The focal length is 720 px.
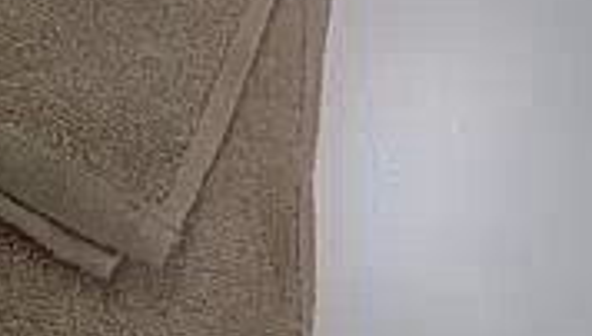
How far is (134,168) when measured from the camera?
0.729 feet

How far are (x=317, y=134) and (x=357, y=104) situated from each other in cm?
2.7

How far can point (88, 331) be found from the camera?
0.20 m

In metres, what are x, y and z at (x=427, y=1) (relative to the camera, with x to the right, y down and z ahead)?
(0.060, -0.079, 0.350)

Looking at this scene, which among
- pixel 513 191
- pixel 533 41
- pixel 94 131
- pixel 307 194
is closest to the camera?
pixel 94 131

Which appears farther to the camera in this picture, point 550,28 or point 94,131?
point 550,28

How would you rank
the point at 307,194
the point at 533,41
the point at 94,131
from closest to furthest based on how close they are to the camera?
the point at 94,131 → the point at 307,194 → the point at 533,41

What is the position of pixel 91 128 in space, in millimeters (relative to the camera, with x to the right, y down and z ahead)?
(-65, -13, 221)

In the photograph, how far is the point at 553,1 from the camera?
1.316 feet

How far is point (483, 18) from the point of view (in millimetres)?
365

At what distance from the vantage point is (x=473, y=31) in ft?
1.17

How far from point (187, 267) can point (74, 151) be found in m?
0.05

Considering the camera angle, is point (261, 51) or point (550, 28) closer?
point (261, 51)

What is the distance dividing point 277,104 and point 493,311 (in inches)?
4.36

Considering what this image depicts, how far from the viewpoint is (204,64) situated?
9.99 inches

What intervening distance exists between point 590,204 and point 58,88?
0.24 m

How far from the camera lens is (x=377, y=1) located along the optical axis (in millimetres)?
332

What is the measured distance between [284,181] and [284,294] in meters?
0.04

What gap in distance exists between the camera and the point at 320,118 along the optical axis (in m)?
0.28

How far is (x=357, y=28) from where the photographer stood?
31.7cm

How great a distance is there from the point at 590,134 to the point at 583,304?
0.301ft

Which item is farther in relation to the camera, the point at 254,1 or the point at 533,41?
the point at 533,41

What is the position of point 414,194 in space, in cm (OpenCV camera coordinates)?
(4.4, 1.0, 29.0)
